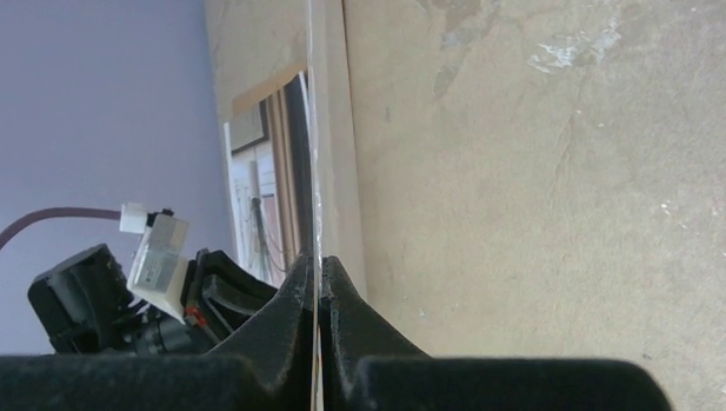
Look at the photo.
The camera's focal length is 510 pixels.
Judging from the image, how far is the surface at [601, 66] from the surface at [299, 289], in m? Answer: 0.169
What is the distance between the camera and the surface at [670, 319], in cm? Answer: 20.1
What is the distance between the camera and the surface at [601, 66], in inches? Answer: 8.5
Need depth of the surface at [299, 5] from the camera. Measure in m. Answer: 0.473
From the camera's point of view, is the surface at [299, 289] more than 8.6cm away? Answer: Yep
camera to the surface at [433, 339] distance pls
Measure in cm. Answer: 33.7
